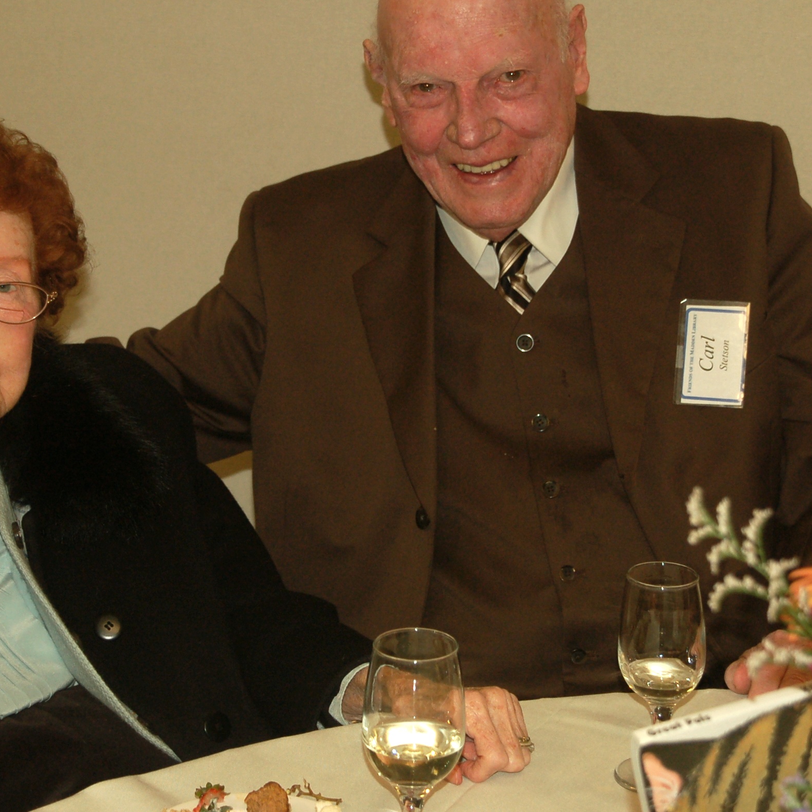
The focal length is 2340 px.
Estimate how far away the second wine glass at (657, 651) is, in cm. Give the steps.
Edge pixels: (659, 561), (659, 722)
Actual size: about 12.7 cm
Size in pixels = 722 - 561 = 161 px
Depth = focal length * actual size / size in pixels = 2340 * 12.7 / 161 = 184.6 cm
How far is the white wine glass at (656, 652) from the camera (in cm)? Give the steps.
Edge pixels: (659, 560), (659, 721)
Actual size: about 12.7 cm
Size in pixels = 721 - 560 = 161 px
Depth = focal length * actual size / size in pixels = 2340 * 12.7 / 161 = 184.6 cm
